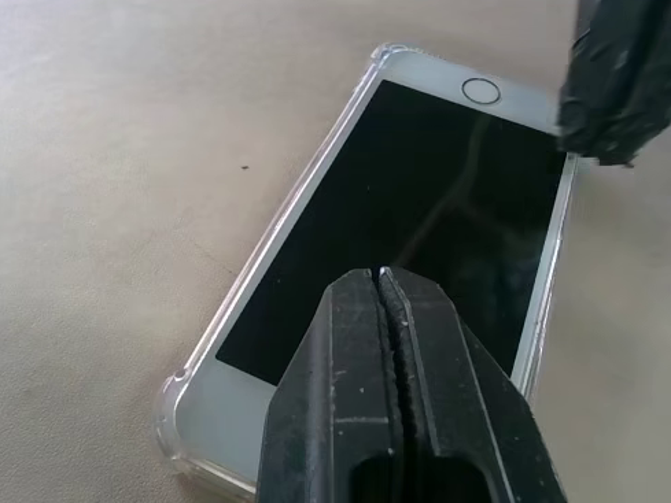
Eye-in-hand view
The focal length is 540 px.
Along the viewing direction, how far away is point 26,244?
11.9 centimeters
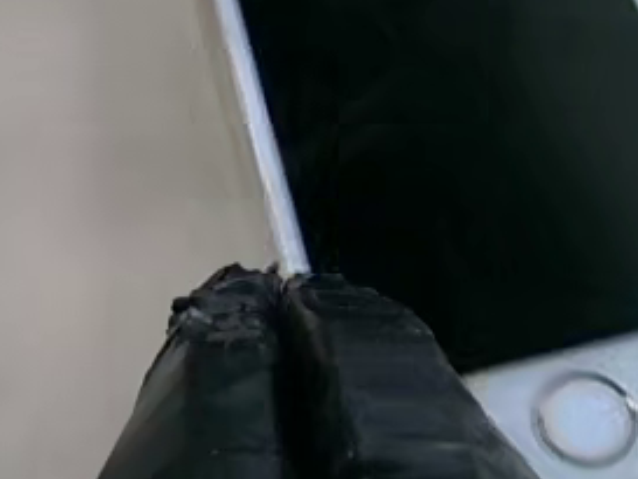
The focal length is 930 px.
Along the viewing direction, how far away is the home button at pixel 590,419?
11.2 centimeters
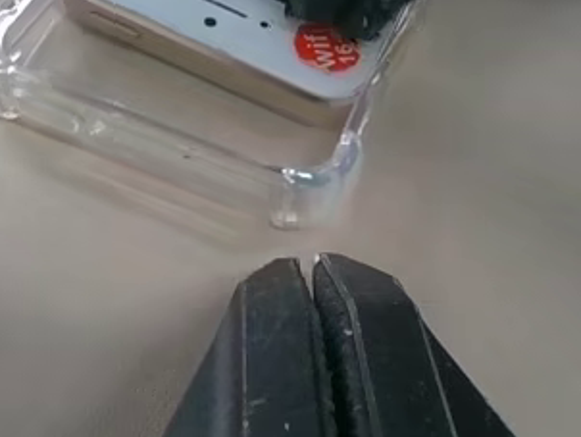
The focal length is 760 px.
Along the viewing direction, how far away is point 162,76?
11.2 centimeters
